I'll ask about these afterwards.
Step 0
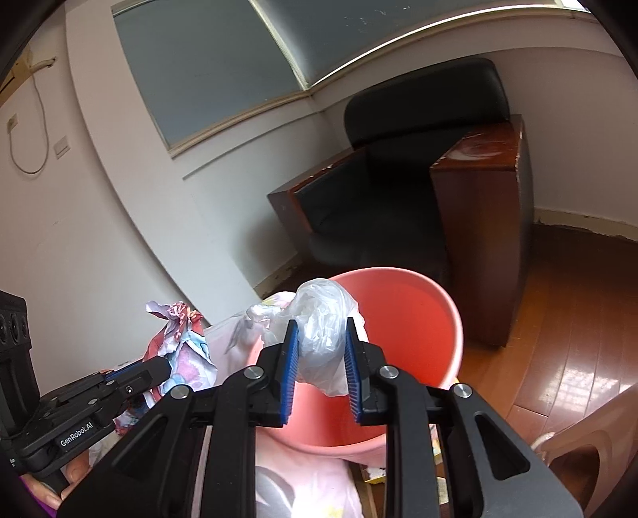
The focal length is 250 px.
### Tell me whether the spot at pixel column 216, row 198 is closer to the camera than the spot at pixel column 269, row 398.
no

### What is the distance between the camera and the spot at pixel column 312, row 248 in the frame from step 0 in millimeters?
around 920mm

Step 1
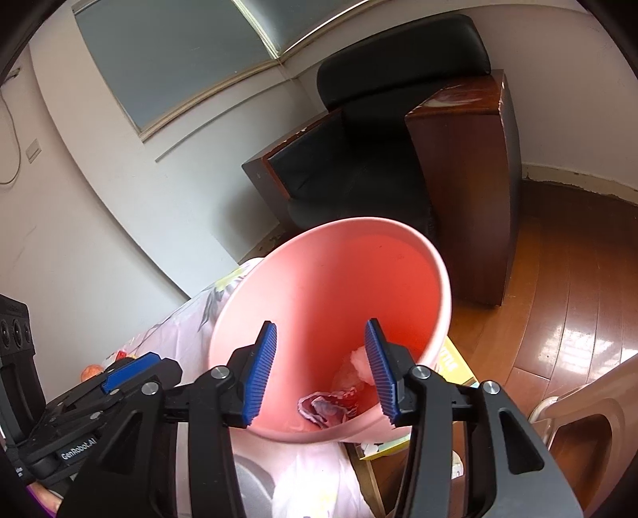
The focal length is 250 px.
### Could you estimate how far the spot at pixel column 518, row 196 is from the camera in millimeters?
around 455mm

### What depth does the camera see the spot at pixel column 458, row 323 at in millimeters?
around 594mm

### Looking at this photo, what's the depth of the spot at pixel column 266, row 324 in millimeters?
around 116mm

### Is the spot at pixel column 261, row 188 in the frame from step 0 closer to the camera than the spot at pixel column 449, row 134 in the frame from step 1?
no

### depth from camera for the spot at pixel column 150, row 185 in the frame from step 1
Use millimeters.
around 773mm

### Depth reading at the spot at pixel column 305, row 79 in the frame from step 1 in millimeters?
around 1224mm

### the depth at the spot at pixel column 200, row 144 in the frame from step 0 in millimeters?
around 1030mm

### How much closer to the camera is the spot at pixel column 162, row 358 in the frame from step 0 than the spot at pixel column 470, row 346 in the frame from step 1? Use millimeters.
390mm

